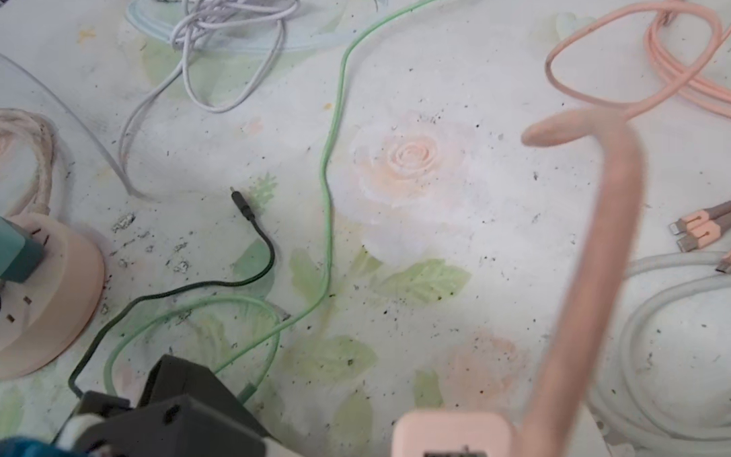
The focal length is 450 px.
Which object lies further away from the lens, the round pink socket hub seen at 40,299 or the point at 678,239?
Between the round pink socket hub seen at 40,299 and the point at 678,239, the more distant from the lens is the round pink socket hub seen at 40,299.
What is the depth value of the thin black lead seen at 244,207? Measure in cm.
The camera sees the thin black lead seen at 244,207 at a depth of 33.5 cm.
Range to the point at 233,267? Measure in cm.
The depth of the point at 233,267 is 32.3 cm.
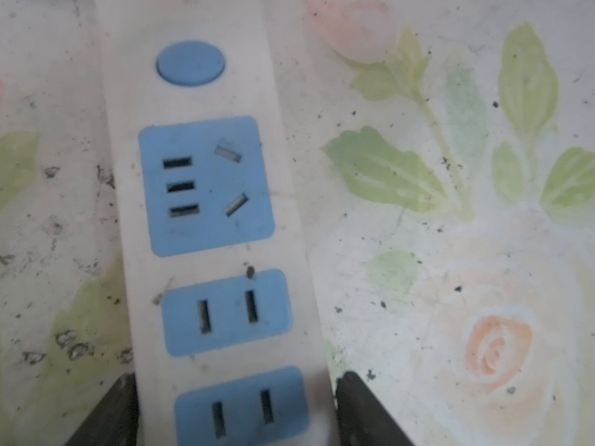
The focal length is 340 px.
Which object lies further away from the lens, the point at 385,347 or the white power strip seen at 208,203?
Between the point at 385,347 and the white power strip seen at 208,203, the more distant from the lens is the point at 385,347.
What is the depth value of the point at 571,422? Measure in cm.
The camera sees the point at 571,422 at a depth of 15.7 cm.
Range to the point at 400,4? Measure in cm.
The depth of the point at 400,4 is 15.5 cm.
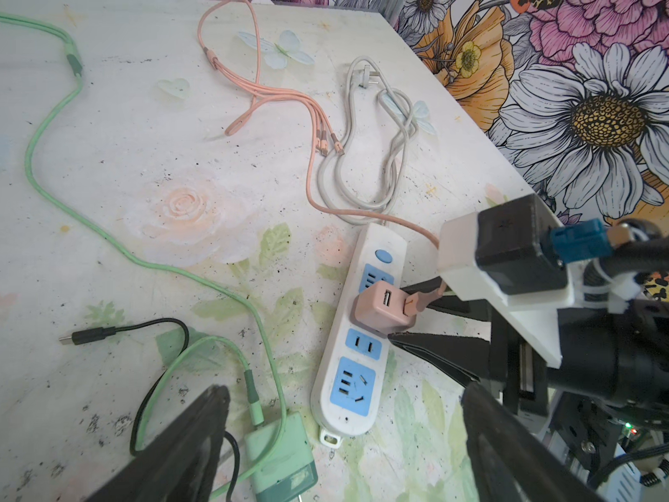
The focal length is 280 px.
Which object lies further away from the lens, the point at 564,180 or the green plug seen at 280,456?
Between the point at 564,180 and the green plug seen at 280,456, the more distant from the lens is the point at 564,180.
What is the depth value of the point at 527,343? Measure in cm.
The camera sees the point at 527,343 at a depth of 16.2 cm.
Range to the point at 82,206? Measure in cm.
The depth of the point at 82,206 is 24.9 cm.
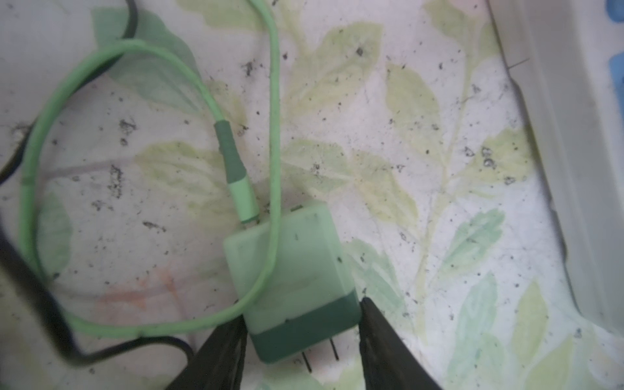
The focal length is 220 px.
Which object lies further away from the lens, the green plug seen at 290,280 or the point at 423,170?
Between the green plug seen at 290,280 and the point at 423,170, the more distant from the lens is the point at 423,170.
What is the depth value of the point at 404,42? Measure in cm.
The camera sees the point at 404,42 at a depth of 10.6 cm.
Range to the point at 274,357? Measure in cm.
The depth of the point at 274,357 is 7.4 cm.
